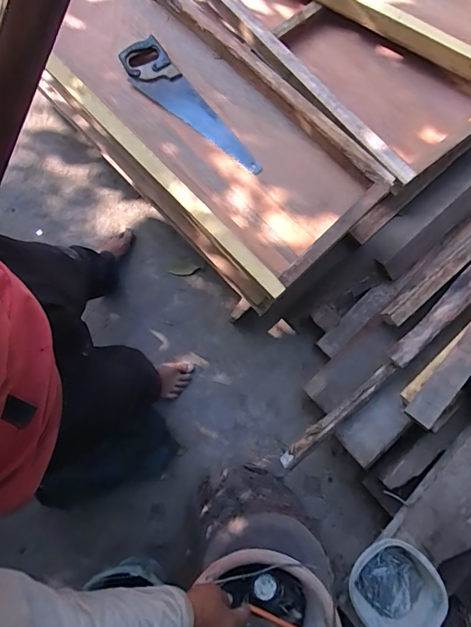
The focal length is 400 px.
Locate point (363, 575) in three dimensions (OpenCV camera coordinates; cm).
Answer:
(27.5, 55.8, 92.7)

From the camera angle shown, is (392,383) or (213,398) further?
(213,398)

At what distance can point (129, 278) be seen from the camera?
1.314 meters

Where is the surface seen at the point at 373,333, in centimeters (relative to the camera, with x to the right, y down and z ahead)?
(38.6, 5.2, 113.7)

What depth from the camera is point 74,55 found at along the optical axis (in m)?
1.043

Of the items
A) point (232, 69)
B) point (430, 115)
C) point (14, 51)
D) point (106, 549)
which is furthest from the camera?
point (106, 549)

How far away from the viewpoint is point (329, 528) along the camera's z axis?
1.174m

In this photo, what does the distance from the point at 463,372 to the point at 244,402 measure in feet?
1.986

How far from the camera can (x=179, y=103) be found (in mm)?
1022

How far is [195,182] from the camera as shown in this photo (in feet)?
3.326

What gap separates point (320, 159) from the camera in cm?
97.8

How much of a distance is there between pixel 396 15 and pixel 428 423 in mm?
1071

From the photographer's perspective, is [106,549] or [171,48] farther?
[106,549]

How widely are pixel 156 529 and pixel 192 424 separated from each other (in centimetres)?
33.7

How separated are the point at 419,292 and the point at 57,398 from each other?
0.883m

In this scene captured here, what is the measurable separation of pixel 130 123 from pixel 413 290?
874 mm

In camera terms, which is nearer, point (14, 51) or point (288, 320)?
point (14, 51)

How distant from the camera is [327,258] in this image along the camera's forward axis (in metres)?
1.218

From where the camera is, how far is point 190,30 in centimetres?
104.4

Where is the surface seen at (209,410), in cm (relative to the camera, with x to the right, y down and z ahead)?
(-7.7, 28.5, 124.5)

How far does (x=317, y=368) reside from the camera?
3.876 ft

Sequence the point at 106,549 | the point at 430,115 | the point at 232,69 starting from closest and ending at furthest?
1. the point at 232,69
2. the point at 430,115
3. the point at 106,549
